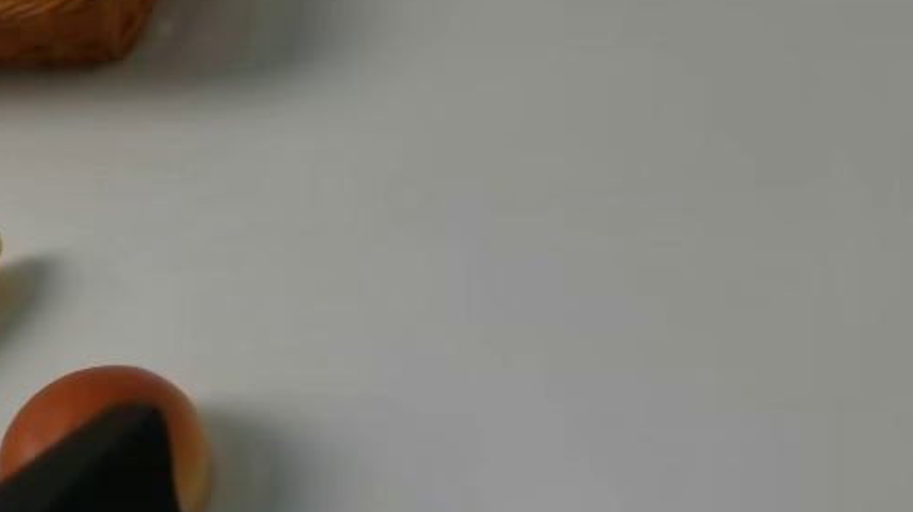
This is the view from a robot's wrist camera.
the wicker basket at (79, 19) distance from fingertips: 43cm
